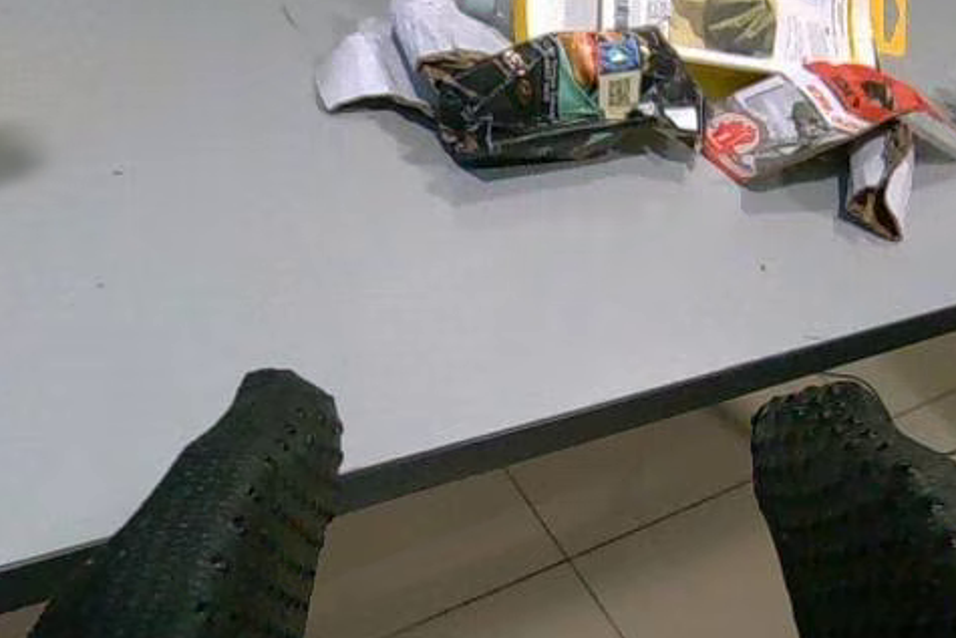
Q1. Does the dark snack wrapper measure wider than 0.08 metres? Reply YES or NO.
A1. NO.

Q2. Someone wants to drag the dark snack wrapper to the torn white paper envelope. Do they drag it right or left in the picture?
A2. Left.

